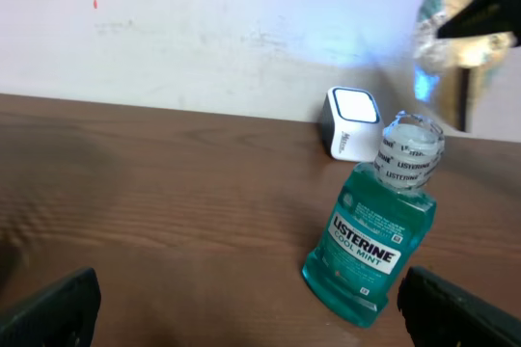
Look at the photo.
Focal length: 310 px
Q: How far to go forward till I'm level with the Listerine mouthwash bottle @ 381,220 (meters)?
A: Around 0.112 meters to go.
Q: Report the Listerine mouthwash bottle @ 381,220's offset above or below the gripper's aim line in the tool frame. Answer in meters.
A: You'd move 0.053 meters down.
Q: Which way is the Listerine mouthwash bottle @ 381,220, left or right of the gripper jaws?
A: right
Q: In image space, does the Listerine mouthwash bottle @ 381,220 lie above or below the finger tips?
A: The Listerine mouthwash bottle @ 381,220 appears above the finger tips in the photo.
